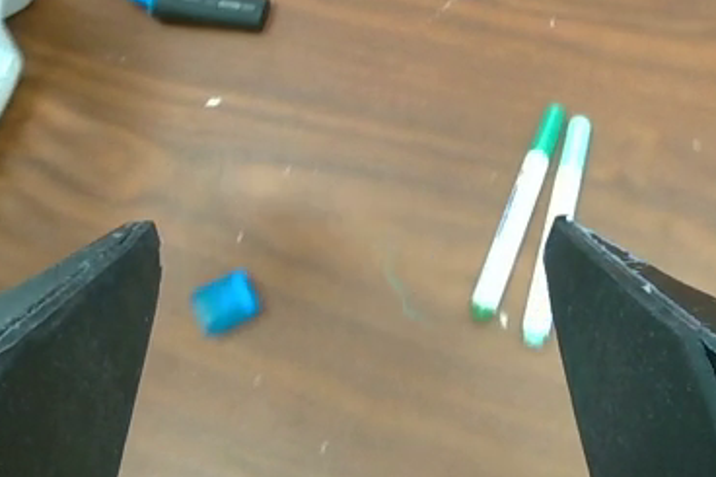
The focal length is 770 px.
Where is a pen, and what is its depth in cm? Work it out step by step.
Location: (516, 220)
Edges: (477, 320), (559, 105)
Apparent span = sqrt((559 - 477)**2 + (320 - 105)**2) = 230 px
Real span ~ 12.6 cm
Distance from the camera = focal length * real span / apparent span = 770 * 12.6 / 230 = 42.2 cm
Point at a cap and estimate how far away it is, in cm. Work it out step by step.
Location: (226, 300)
Edges: (197, 316), (254, 290)
Apparent span = sqrt((254 - 197)**2 + (316 - 290)**2) = 63 px
Real span ~ 3.3 cm
Distance from the camera = focal length * real span / apparent span = 770 * 3.3 / 63 = 40.3 cm
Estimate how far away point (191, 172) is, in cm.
45.2
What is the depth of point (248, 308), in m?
0.403
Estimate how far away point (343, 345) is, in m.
0.399
